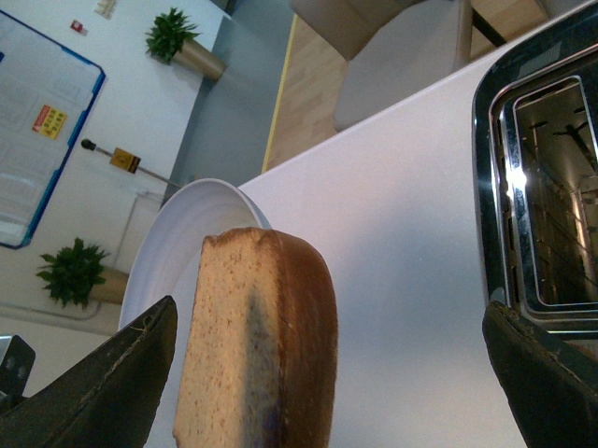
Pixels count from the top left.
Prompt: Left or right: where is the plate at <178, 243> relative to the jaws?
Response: left

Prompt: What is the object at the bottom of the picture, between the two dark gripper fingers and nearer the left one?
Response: It is a piece of bread with a brown crust.

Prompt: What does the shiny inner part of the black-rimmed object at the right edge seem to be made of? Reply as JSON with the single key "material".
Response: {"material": "metal"}

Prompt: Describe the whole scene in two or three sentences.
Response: A gripper's dark fingers reach over a pale table holding a piece of bread, a white dish and a black-rimmed object with a shiny interior. The view is tilted, with a pale chair and a wood-toned floor beyond the table. Green potted plants and a pale wall with a blue-edged panel can be seen at the left.

